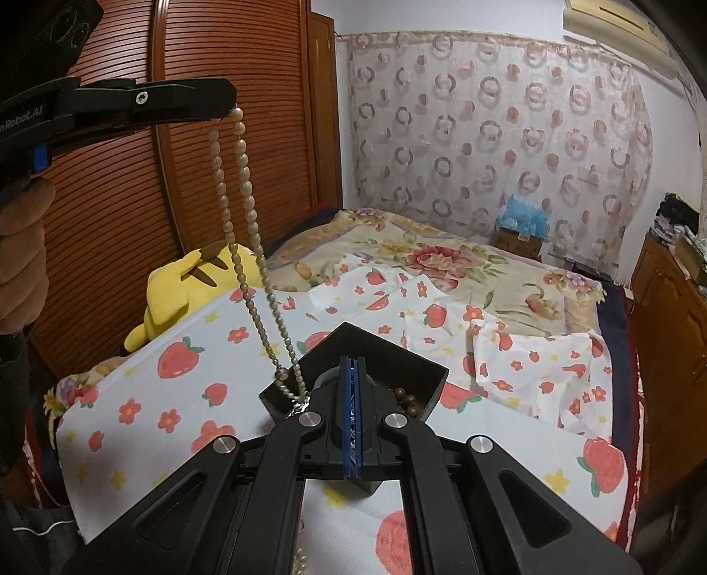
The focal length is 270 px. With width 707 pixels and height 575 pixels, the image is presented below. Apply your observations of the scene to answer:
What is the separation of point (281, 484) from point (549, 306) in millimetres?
1067

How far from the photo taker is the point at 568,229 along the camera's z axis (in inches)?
54.79

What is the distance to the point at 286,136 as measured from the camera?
1027 millimetres

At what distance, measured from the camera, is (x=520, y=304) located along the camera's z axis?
0.846m

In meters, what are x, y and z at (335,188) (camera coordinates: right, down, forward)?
(-0.144, -0.943, 2.208)

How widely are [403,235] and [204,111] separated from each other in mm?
1263

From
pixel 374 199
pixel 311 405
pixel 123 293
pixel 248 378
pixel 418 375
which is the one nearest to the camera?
pixel 311 405

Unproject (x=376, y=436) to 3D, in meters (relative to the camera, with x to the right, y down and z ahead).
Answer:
(0.007, 0.042, 0.075)

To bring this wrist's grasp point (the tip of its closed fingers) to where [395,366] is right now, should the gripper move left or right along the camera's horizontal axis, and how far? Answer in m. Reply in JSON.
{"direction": "right", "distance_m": 0.044}

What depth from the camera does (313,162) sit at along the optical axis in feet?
3.982

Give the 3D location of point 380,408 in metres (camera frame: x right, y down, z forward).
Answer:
(0.010, 0.038, 0.089)

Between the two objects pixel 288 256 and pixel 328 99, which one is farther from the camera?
pixel 328 99

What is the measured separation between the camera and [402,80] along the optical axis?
4.913ft

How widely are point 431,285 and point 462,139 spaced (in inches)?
52.37

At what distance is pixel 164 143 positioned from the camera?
1.993 ft

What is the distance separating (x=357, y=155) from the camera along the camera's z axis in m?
2.073

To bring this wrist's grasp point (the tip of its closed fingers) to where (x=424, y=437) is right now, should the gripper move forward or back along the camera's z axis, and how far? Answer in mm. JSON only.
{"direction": "back", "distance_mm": 60}

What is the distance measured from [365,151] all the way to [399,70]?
765mm

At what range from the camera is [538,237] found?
55.49 inches

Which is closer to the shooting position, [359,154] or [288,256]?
[288,256]

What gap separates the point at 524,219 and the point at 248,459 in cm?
196.4

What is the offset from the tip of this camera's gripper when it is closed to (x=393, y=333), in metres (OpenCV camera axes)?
(0.102, 0.049, 0.538)

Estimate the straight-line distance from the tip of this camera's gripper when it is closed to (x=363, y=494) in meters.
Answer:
0.156

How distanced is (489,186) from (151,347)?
6.610 ft

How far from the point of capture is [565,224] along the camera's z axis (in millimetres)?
1390

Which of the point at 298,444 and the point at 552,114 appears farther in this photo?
the point at 552,114

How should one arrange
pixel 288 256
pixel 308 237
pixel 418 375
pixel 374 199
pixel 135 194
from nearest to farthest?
1. pixel 418 375
2. pixel 135 194
3. pixel 288 256
4. pixel 308 237
5. pixel 374 199
